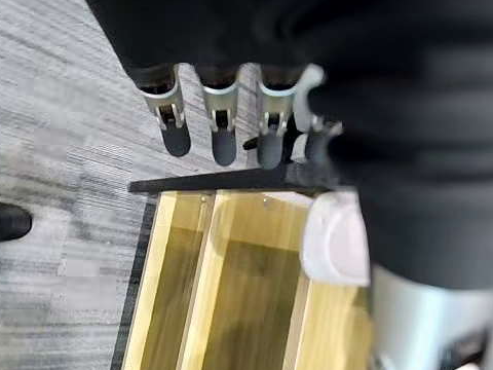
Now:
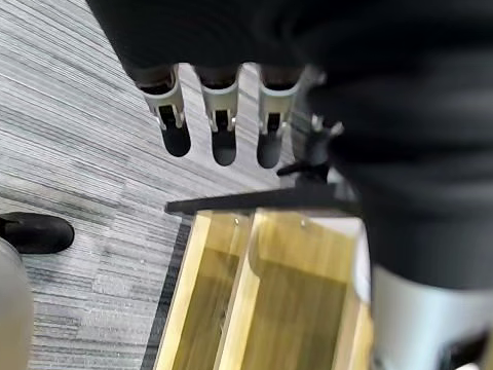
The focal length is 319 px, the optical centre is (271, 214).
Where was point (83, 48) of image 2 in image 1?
[24, 19]
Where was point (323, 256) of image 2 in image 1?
[285, 230]
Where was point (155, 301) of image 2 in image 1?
[125, 281]
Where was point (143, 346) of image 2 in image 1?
[116, 325]
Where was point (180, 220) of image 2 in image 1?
[145, 200]
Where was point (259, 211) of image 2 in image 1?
[220, 192]
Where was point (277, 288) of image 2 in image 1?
[241, 264]
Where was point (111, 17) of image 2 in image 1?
on the gripper
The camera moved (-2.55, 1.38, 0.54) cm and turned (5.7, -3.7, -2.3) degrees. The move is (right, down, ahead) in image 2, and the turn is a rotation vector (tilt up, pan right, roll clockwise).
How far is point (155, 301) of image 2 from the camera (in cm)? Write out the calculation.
In image 1: (125, 281)
Lens distortion: small
Corrected for the turn = (125, 281) rotated by (-5.7, 3.7, 2.3) degrees = (143, 307)
Disparity in x = 143 - 155 = -12 px
Pixels from centre = 143 - 271 = -128 px
Depth = (focal length · move right - pixels from centre · move ahead) / disparity = (319 · (-2.55) - (-128) · 0.54) / (-12) = (-813.45 - (-69.12)) / (-12) = -744.33 / (-12) = 62.0 cm
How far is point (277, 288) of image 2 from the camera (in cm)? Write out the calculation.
In image 1: (241, 264)
Lens distortion: small
Corrected for the turn = (241, 264) rotated by (-5.7, 3.7, 2.3) degrees = (259, 296)
Disparity in x = 259 - 277 = -18 px
Pixels from centre = 259 - 271 = -12 px
Depth = (focal length · move right - pixels from centre · move ahead) / disparity = (319 · (-2.55) - (-12) · 0.54) / (-18) = (-813.45 - (-6.48)) / (-18) = -806.97 / (-18) = 44.8 cm
